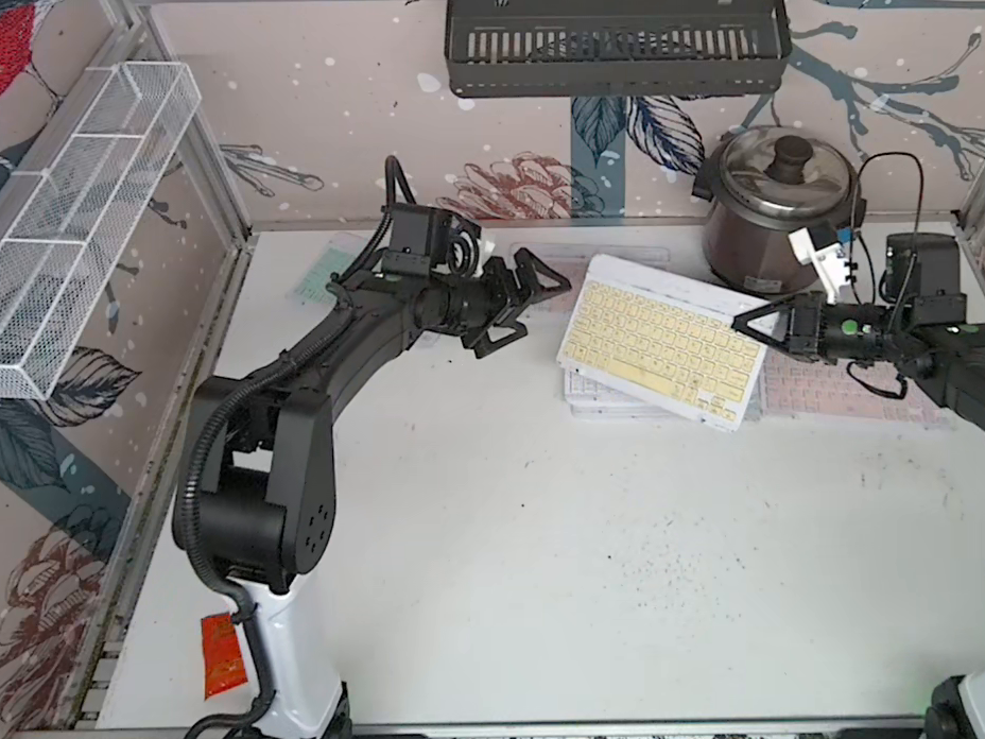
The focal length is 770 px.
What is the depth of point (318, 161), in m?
1.198
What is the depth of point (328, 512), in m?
0.562
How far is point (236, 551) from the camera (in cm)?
53.2
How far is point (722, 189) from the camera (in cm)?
103.5
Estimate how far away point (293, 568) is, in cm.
51.6
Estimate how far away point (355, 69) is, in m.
1.073
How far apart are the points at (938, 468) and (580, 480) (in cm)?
44.5
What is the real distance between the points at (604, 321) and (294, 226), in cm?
61.0
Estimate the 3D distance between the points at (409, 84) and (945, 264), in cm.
73.8
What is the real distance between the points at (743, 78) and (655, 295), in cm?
28.3
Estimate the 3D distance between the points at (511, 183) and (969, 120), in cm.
68.8
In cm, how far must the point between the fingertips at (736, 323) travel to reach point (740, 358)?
3.9
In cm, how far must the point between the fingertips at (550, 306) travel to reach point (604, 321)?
6.8
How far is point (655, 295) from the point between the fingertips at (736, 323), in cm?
10.4
